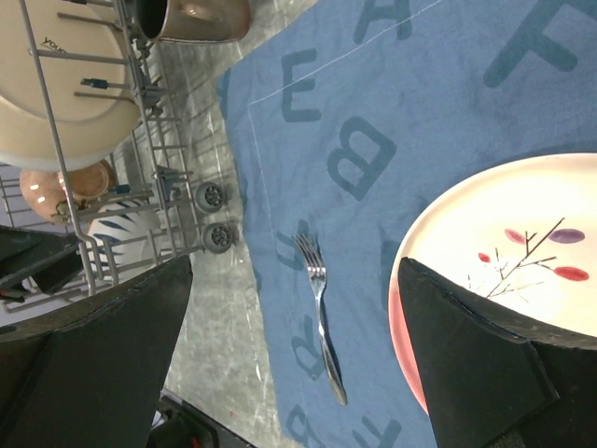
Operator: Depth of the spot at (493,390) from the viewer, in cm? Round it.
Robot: 7
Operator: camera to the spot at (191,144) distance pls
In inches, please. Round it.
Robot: 18
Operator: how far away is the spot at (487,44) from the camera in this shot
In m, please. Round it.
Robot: 0.20
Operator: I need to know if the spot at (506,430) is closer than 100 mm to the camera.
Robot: yes
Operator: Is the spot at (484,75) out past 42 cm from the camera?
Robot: no
